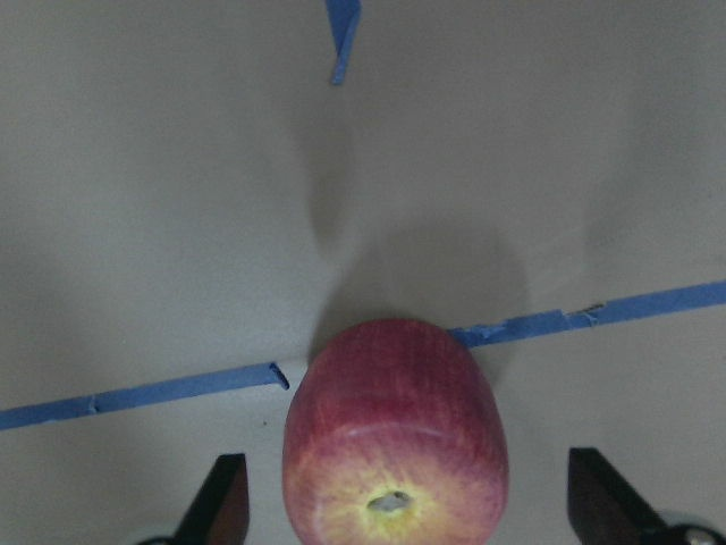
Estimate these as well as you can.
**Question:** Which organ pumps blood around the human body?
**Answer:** The heart

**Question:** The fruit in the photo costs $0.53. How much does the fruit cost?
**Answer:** $0.53

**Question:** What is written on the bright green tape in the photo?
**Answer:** The tape is blue, not green, and no writing is visible on it.

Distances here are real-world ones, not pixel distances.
**Question:** Please estimate how far the spot at x=418, y=73 lies from the spot at x=315, y=429.
**Answer:** approx. 111 millimetres

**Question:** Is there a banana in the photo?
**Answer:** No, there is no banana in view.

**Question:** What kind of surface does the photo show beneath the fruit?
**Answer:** It is a plain, flat, greyish surface.

